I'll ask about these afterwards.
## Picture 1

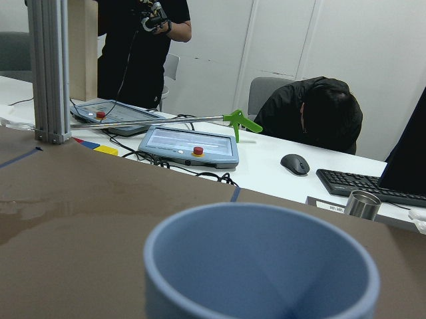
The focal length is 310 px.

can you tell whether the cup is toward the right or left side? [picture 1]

Right

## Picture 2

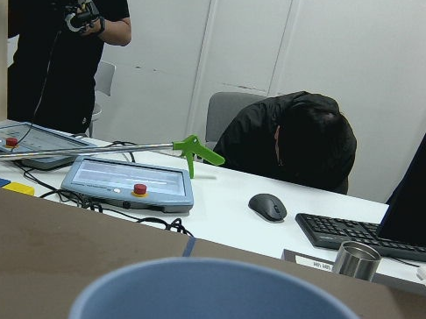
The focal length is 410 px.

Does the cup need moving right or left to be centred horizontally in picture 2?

Left

